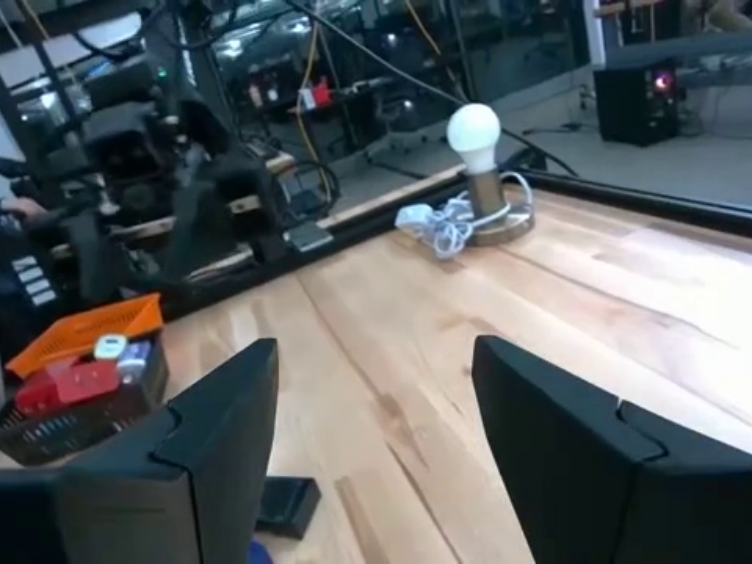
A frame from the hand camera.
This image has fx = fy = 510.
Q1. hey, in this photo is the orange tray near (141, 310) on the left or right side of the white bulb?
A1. Left

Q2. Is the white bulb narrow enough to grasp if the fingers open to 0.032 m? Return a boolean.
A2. False

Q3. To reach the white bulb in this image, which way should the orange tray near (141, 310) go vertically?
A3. Up

